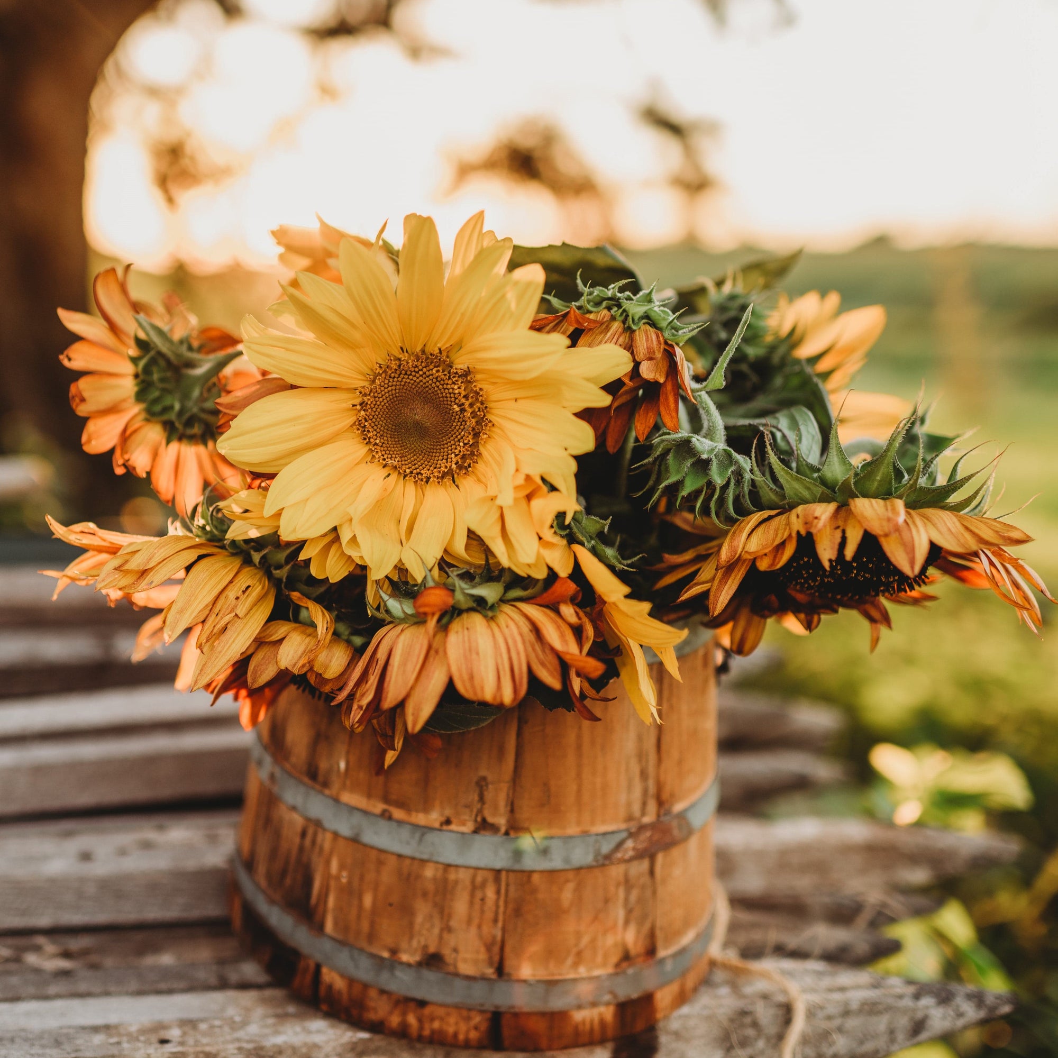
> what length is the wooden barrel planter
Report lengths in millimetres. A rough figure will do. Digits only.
235
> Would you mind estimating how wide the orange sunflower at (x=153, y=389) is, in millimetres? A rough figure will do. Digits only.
122
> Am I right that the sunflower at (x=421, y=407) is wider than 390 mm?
No
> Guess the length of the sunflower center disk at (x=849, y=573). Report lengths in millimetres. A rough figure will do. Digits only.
66
